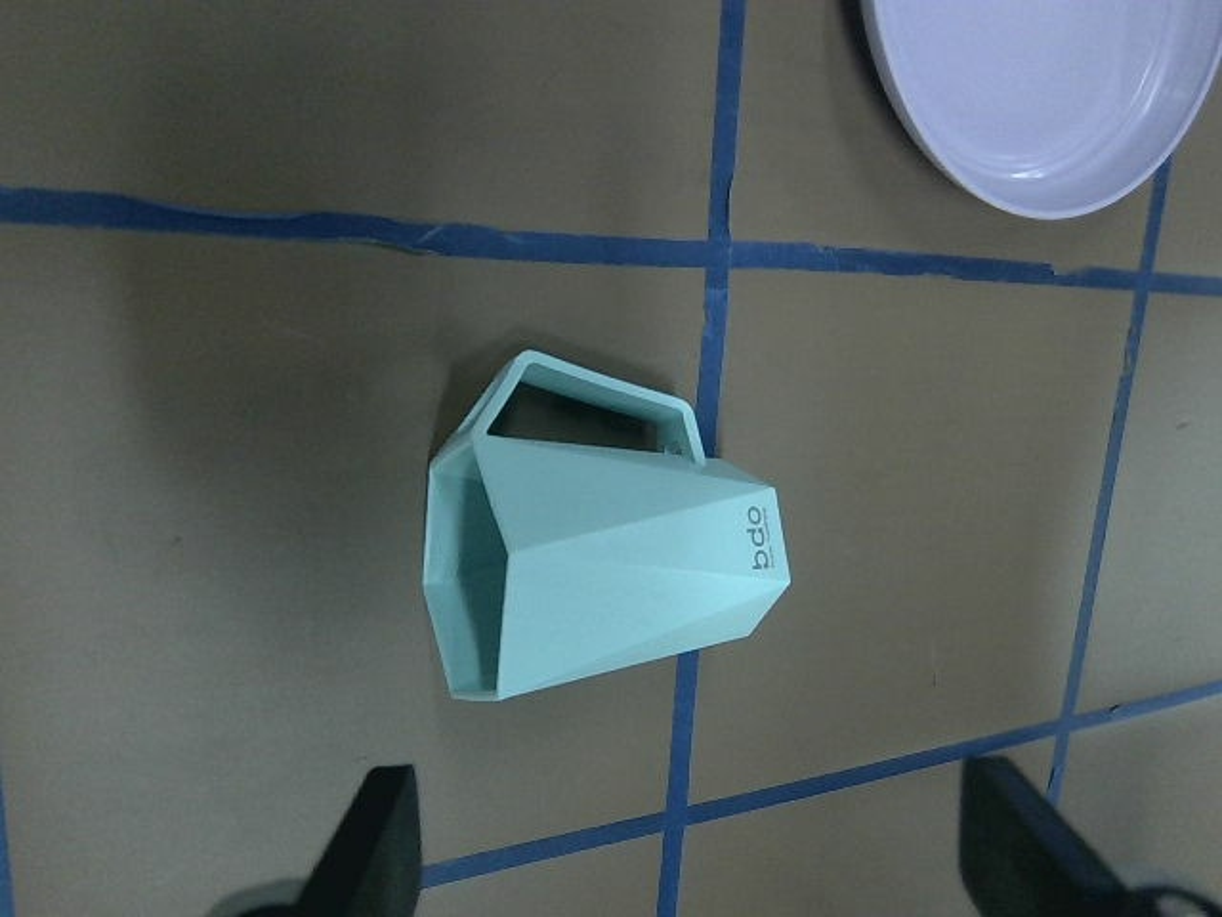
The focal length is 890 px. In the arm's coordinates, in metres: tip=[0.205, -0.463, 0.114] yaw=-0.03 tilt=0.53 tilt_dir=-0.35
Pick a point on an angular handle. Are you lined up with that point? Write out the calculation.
Angular handle: pixel (531, 367)
Where the gripper would land: (442, 546)
Gap right in the image: about 0.027 m
Gap up in the image: about 0.056 m
Image right, in the arm's axes = (cos(yaw), sin(yaw)) = (cos(-0.03), sin(-0.03)) = (1.000, -0.030)
Image up, in the arm's axes = (-sin(yaw), cos(yaw)) = (0.030, 1.000)
Move = gap right * image right + gap up * image up = 0.027 * (1.000, -0.030) + 0.056 * (0.030, 1.000) = (0.029, 0.055) m
Goal = tip + move = (0.205, -0.463) + (0.029, 0.055) = (0.234, -0.408) m
Length of the move = sqrt(0.029^2 + 0.055^2) = 0.062 m
Lined up (within 0.02 m)? 0.062 >= 0.02, so no
